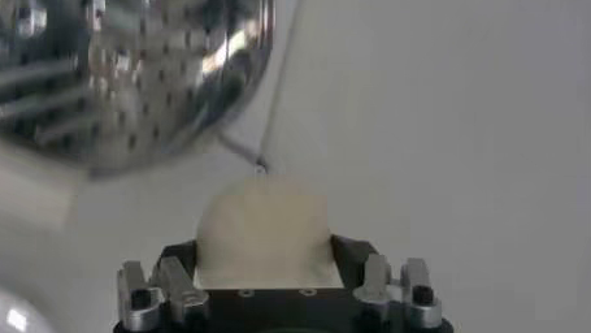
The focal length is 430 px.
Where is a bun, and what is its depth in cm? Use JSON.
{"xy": [264, 233], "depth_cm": 22.6}
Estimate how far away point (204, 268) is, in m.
0.22
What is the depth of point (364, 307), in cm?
15.3
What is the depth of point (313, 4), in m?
0.67
